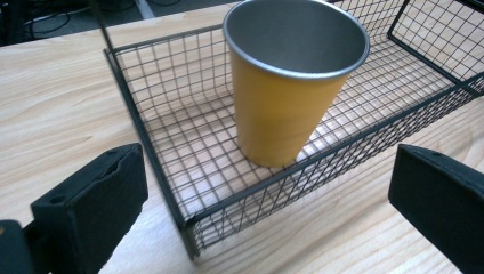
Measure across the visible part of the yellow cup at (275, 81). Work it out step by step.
True size ≈ 6.8 cm
Edge pixels: (233, 88), (351, 71)
Apparent size = √((351 - 233)² + (88 - 71)²) = 119 px
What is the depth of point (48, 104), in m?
0.24
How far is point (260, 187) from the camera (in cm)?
12.0
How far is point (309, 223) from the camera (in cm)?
19.3
